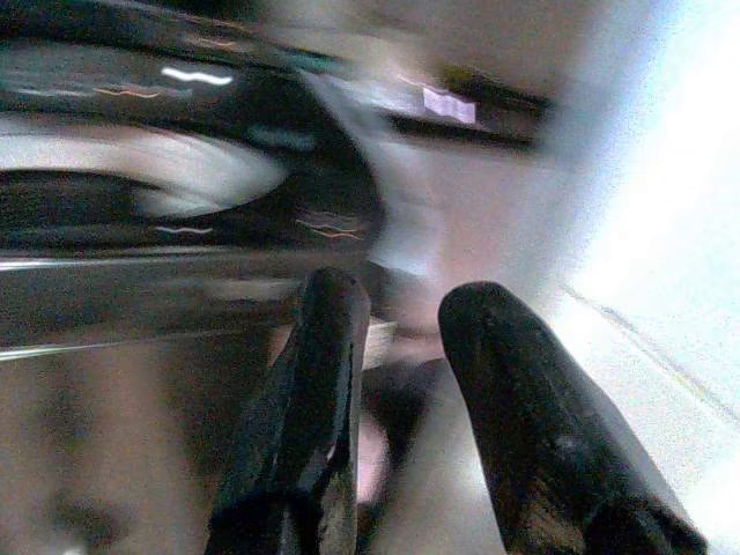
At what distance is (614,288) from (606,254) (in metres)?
0.020

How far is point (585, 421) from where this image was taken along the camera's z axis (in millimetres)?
60

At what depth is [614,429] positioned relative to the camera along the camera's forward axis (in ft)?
0.199

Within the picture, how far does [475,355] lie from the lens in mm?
80

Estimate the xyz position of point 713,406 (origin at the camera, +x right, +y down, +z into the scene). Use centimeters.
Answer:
(16.5, 6.5, 22.5)

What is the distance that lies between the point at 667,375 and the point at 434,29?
81.3 centimetres

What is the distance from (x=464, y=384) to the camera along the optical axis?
87mm

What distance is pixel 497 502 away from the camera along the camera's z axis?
7.1 cm

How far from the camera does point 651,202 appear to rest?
0.253 m

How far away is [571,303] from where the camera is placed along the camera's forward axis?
29.6 centimetres

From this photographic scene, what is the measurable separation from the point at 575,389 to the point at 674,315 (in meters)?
0.218

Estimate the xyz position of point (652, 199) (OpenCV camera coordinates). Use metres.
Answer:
(0.153, -0.039, 0.253)

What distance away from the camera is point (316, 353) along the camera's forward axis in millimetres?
70

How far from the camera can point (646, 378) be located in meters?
0.254

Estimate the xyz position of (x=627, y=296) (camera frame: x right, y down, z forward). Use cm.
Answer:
(14.5, 1.4, 26.3)
